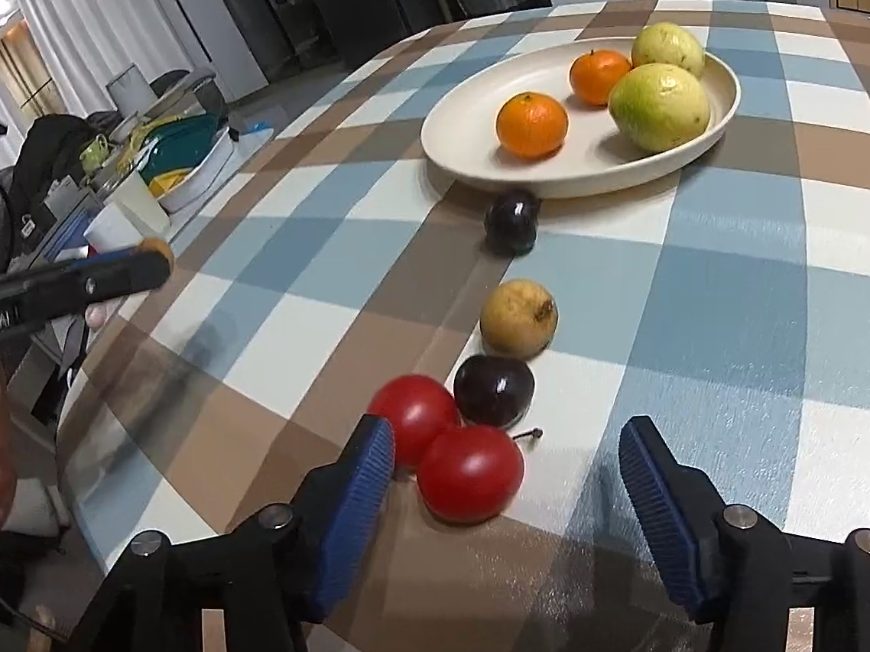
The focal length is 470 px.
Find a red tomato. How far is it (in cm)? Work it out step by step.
Position in the image: (472, 473)
Edges: (432, 445), (508, 502)
Size in pixels = √((508 - 432)² + (502 - 445)²) = 95 px
Actual size ≈ 2.8 cm
Depth = focal length · actual size / size in pixels = 470 · 2.8 / 95 = 13.9 cm
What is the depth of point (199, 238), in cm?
36.0
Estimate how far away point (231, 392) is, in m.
0.216
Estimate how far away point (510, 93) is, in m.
0.323
